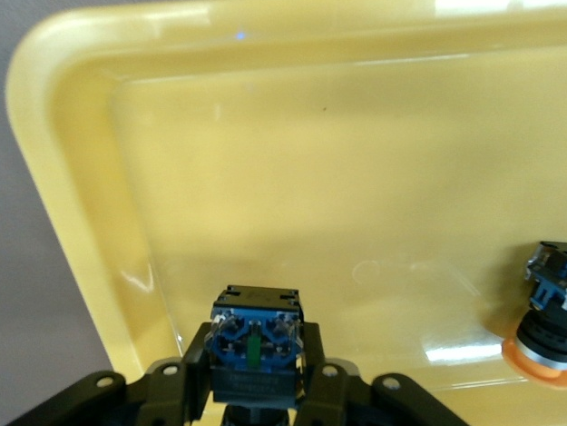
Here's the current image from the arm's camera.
Judging from the image, how far is pixel (181, 163) from the yellow-capped button located at (547, 318)? No need to be exact. Write numbers in words.
Answer: Twenty-one centimetres.
Tell me the distance from the camera to pixel (236, 17). No need to be exact. Write numbers in words.
Answer: Twelve centimetres.
Give the depth of the yellow-capped button located at (547, 318) relative to the camera. No need to be exact. Write numbers in words.
Answer: Nineteen centimetres.
which of the yellow tray located at (264, 159) and pixel (343, 48) does the camera see from farther away
Answer: The yellow tray located at (264, 159).
How far is the yellow tray located at (264, 159) from pixel (411, 360)? No need to be exact. Write numbers in words.
Answer: Seventeen centimetres.
How far do you reckon pixel (197, 342) is from pixel (236, 17)? No need to be exact. Write numbers in words.
Answer: Twelve centimetres.
Can you tell how far pixel (278, 11) is from the camera? No need to be exact. Write numbers in words.
Answer: Twelve centimetres.
